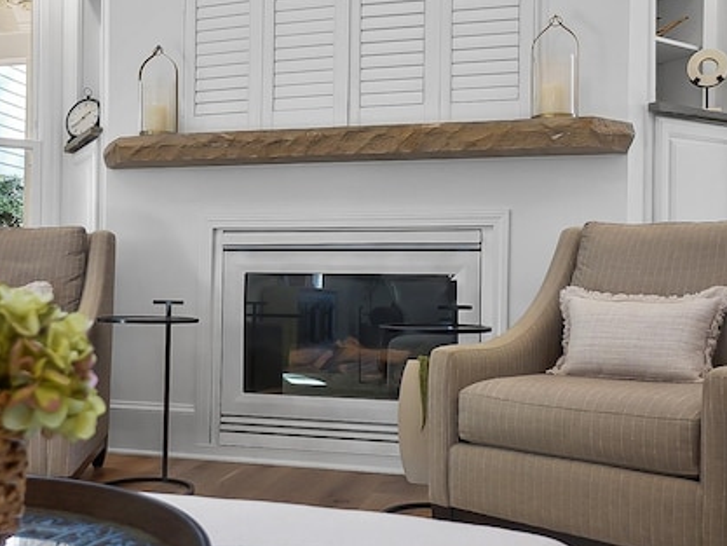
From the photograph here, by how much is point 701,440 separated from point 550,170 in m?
1.53

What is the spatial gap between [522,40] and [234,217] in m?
1.30

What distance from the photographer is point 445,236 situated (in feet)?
10.9

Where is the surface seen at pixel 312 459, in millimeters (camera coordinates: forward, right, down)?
(3422, -201, 739)

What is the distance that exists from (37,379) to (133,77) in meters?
3.16

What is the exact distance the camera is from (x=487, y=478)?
2258 millimetres

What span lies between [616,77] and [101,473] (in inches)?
94.6

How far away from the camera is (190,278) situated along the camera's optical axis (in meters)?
3.54

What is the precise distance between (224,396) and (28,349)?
9.44ft

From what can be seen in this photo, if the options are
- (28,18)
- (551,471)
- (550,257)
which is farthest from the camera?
(28,18)

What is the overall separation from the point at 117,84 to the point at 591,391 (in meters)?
2.46

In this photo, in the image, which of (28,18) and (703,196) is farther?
(28,18)

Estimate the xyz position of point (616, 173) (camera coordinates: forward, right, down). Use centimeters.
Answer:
(320, 91, -36)

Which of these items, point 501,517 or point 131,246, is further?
point 131,246

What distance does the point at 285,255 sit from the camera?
3.48m

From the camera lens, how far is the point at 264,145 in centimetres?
335

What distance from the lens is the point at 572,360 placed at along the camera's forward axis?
8.19 feet

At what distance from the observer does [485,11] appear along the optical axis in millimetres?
3314

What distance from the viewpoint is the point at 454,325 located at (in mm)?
3062

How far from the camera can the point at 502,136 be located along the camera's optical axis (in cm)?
315

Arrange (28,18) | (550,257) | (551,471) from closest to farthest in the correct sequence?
(551,471) < (550,257) < (28,18)

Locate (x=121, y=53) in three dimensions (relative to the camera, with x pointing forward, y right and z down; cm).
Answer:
(365, -103, -93)

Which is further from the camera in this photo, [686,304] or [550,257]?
[550,257]
